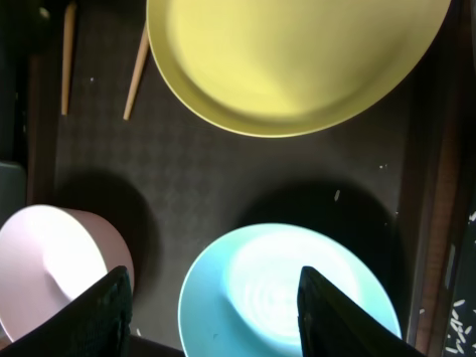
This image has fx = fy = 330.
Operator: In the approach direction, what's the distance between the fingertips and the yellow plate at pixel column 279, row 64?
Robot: In the gripper's forward direction, the gap from the tips to the yellow plate measures 155 mm.
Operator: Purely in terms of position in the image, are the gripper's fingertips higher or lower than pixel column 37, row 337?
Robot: In the image, the gripper's fingertips appear higher than pixel column 37, row 337.
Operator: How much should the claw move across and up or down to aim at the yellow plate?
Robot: In the plane perpendicular to the gripper's axis, the tool must move to align with the yellow plate by 44 mm to the right and 48 mm up.
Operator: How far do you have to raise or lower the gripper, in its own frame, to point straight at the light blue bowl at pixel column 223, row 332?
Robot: Looking through the wrist camera, the vertical separation between the gripper's forward line and the light blue bowl is 115 mm down.
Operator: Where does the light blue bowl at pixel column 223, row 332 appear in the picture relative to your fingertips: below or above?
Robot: The light blue bowl at pixel column 223, row 332 appears below the fingertips in the picture.
